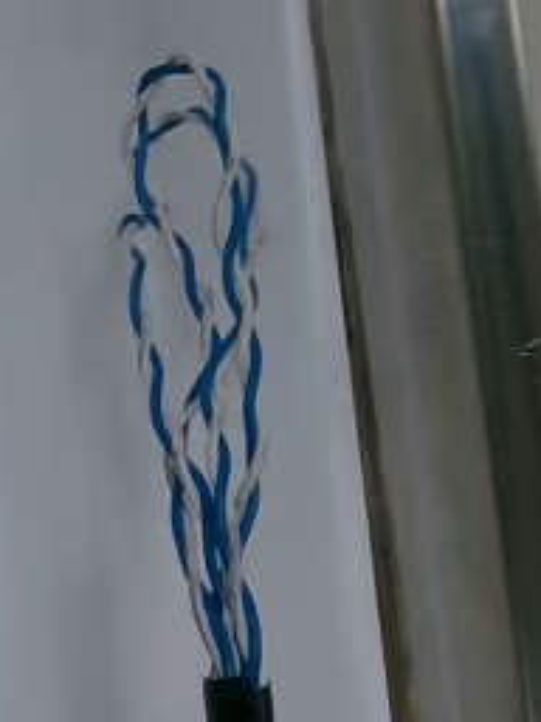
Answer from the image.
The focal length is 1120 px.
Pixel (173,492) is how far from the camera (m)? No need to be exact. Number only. 0.17
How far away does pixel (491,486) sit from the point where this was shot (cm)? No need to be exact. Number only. 15
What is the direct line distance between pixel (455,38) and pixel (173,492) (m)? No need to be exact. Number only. 0.08
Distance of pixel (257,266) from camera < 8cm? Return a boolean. false
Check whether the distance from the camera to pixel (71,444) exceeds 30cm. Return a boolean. false
